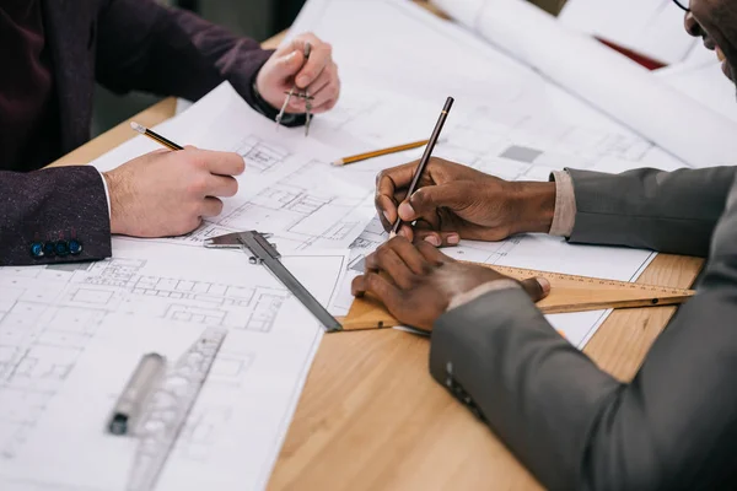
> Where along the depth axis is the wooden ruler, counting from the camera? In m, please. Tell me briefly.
Around 1.26 m.
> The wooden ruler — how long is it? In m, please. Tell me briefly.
I'd say 0.35 m.
